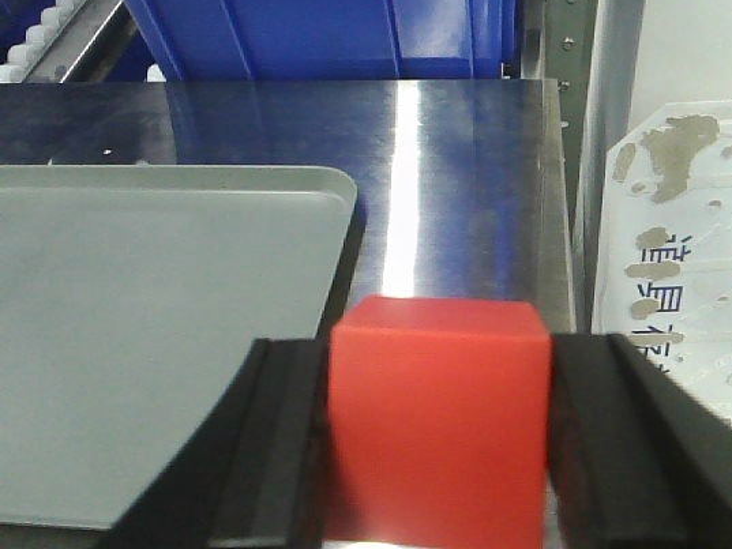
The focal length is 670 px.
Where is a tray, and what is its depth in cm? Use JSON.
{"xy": [143, 275], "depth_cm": 40.1}
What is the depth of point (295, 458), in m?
0.082
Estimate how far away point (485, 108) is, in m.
0.534
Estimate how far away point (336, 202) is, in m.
0.448
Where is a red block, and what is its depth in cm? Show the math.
Location: (438, 395)
Edges: (330, 420), (545, 426)
Size in the image = sqrt((545 - 330)^2 + (426 - 420)^2) = 215 px
True size: about 3.1 cm
Distance from the camera = focal length * true size / size in the image = 670 * 3.1 / 215 = 9.7 cm
